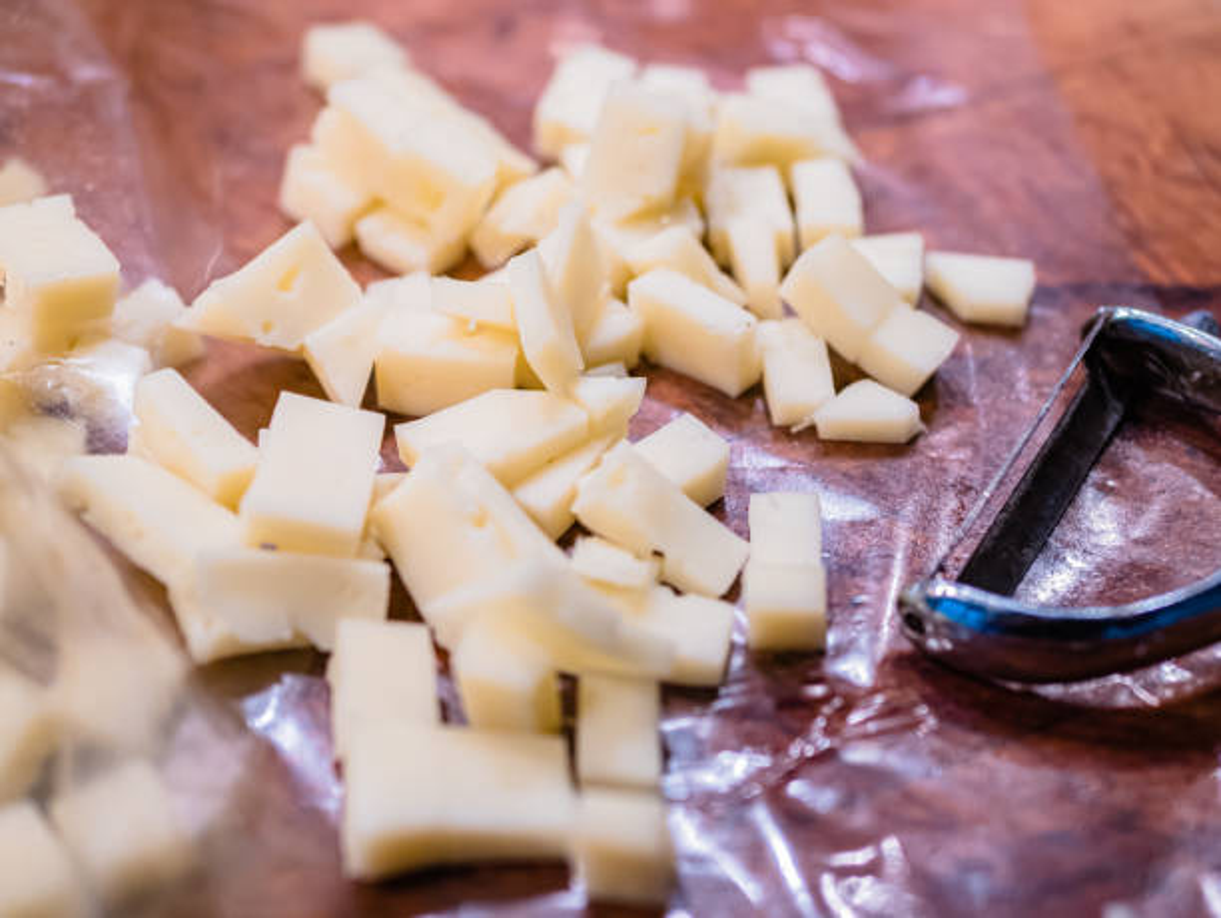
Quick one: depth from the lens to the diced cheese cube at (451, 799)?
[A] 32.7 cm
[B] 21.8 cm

[B] 21.8 cm

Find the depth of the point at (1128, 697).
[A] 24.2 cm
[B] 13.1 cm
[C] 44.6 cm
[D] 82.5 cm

[A] 24.2 cm

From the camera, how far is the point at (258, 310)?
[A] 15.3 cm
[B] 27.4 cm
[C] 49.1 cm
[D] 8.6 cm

[B] 27.4 cm

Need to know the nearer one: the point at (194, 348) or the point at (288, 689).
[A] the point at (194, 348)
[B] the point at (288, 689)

[B] the point at (288, 689)

